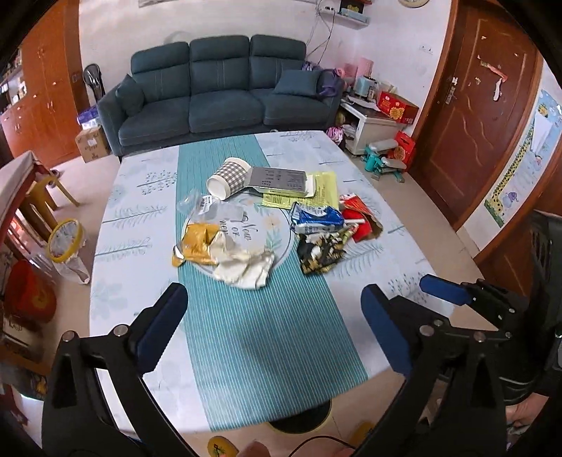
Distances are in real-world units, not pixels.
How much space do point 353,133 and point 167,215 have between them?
6.639 ft

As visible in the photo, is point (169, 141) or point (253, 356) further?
point (169, 141)

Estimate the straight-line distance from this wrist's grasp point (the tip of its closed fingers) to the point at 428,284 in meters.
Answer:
0.146

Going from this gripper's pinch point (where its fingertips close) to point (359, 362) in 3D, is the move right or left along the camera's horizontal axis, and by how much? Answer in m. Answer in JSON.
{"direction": "right", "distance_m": 0.132}

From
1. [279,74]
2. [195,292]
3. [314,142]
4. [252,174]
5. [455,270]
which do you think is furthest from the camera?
[279,74]

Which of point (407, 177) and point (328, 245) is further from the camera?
point (407, 177)

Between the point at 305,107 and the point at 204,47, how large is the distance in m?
1.211

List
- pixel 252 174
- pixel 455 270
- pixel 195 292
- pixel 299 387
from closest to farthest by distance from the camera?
pixel 299 387 → pixel 195 292 → pixel 252 174 → pixel 455 270

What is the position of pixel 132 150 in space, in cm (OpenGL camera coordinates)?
(-122.3, 62.4, -147.0)

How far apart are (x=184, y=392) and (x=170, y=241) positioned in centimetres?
27.8

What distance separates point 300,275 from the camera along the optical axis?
37.3cm

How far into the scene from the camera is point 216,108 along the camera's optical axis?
153.6cm

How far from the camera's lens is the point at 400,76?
5.610 ft

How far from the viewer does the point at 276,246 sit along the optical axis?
409 mm

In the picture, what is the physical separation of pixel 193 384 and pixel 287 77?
93.13 inches

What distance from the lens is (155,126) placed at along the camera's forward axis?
1407 mm

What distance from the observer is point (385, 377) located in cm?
78.3

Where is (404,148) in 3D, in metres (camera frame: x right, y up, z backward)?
(1.367, 0.803, -1.924)

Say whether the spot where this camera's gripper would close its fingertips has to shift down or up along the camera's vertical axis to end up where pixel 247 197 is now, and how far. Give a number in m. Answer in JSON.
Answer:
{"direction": "up", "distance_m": 0.095}

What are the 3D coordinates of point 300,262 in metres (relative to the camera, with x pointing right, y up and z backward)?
(0.041, -0.068, -0.369)

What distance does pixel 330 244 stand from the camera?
0.370m

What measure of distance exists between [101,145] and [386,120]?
2964 millimetres

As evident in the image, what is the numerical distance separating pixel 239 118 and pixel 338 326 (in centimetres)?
171.2

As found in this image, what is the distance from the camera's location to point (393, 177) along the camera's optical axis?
6.341 ft

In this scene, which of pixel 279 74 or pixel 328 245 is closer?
pixel 328 245

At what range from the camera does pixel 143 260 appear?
0.351 m

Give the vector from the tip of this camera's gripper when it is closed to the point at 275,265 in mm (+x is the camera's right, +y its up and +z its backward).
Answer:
(-2, -40, -251)
